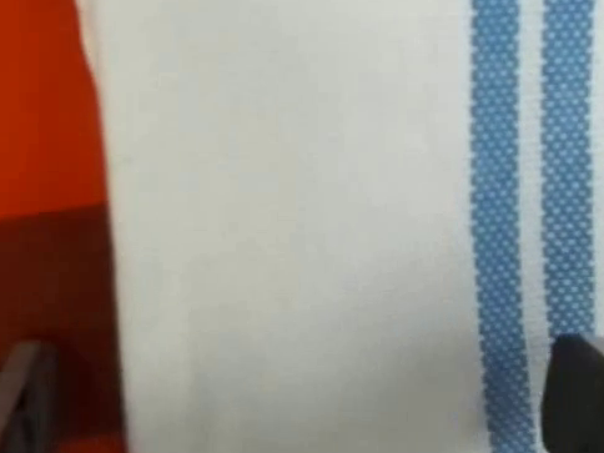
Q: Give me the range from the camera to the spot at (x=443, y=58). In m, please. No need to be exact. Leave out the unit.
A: 0.16
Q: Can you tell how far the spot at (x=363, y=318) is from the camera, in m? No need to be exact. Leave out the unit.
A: 0.17
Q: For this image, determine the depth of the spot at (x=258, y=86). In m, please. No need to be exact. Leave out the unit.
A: 0.15
